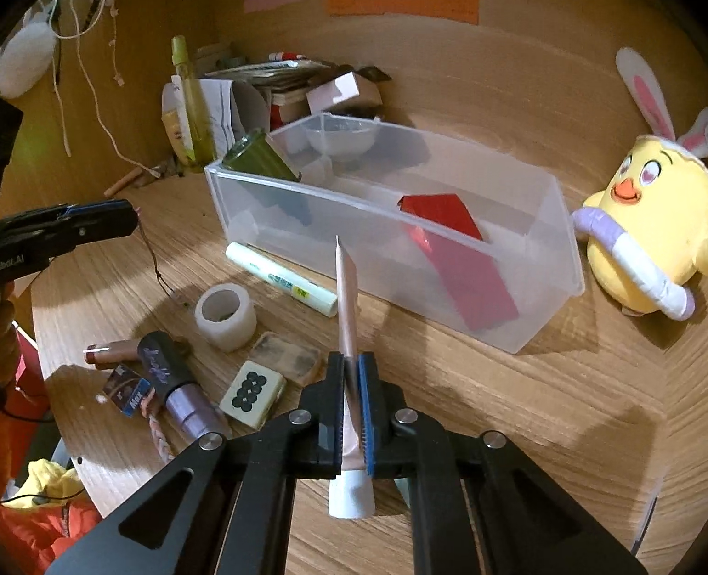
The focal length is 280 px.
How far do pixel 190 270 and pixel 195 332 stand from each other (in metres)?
0.068

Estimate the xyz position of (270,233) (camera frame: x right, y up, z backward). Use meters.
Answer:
(-0.062, 0.040, -0.204)

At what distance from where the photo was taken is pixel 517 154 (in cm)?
28.2

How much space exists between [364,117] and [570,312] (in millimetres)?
318

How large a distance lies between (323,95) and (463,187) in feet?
0.663

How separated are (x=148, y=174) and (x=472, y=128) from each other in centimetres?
50.3

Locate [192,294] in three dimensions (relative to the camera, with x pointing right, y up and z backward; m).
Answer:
(-0.127, -0.005, -0.198)

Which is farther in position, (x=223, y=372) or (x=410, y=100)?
(x=410, y=100)

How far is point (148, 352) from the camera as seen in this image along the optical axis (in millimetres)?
127

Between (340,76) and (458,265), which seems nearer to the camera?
(458,265)

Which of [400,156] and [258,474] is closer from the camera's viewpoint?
[258,474]

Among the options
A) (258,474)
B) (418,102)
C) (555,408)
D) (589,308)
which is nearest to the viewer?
(258,474)

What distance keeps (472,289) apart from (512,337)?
0.047 meters

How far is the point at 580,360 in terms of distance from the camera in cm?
15.9

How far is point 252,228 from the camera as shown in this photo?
0.209 meters

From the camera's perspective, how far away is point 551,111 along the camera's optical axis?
8.60 inches

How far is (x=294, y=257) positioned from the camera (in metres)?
0.212

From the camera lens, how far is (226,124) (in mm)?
279

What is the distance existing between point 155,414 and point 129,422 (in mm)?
30

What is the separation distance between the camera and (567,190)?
0.267 metres

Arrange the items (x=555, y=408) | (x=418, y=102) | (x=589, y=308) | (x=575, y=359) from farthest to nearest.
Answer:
(x=418, y=102) > (x=589, y=308) > (x=575, y=359) > (x=555, y=408)

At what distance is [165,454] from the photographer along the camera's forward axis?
0.111m

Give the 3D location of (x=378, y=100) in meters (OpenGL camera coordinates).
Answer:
(0.034, 0.248, -0.318)
